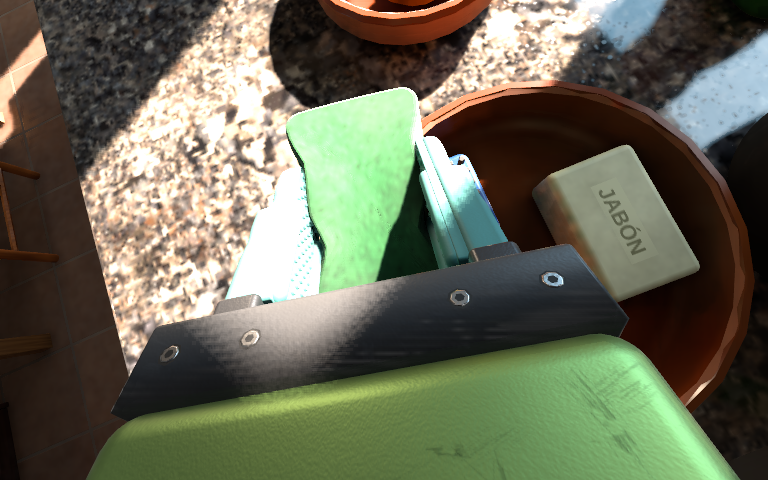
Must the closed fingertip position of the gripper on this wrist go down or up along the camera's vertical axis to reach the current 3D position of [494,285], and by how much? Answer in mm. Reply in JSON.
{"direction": "down", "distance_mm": 37}

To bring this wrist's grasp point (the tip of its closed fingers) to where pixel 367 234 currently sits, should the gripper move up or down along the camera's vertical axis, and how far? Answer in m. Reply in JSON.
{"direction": "down", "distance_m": 0.026}

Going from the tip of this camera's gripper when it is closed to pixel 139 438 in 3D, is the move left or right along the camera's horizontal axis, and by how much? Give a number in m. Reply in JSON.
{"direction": "left", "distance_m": 0.032}

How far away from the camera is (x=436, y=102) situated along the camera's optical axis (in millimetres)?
255

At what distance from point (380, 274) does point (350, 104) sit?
3.16 inches

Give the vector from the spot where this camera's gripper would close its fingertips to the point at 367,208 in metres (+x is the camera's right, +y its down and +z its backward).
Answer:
(0.002, 0.015, 0.014)

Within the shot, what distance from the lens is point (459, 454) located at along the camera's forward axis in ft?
0.141

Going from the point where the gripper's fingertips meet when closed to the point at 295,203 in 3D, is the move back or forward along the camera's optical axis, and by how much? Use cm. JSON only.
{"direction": "back", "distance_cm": 2.9}

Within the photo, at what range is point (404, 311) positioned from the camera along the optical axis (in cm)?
6.3

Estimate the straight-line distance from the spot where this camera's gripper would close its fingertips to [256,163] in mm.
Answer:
154

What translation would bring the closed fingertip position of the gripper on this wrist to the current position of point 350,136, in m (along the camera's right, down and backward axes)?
(-0.006, -0.018, 0.006)

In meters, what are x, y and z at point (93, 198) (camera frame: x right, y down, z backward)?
(-0.253, -0.036, -0.278)

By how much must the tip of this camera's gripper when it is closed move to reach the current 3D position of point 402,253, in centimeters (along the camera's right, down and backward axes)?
(1.7, 3.4, 2.1)

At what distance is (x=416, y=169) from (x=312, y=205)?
0.153 ft

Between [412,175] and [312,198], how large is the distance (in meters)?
0.044

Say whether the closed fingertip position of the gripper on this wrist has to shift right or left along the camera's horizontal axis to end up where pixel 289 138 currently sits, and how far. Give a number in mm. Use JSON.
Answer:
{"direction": "left", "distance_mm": 34}

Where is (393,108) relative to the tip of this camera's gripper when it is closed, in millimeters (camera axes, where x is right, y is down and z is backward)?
(13, -31, 7)

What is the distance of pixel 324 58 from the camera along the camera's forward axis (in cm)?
27.2

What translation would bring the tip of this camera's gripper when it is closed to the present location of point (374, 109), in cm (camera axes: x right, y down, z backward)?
(0.5, -3.1, 0.5)

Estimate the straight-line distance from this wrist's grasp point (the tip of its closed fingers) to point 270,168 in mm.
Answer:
144
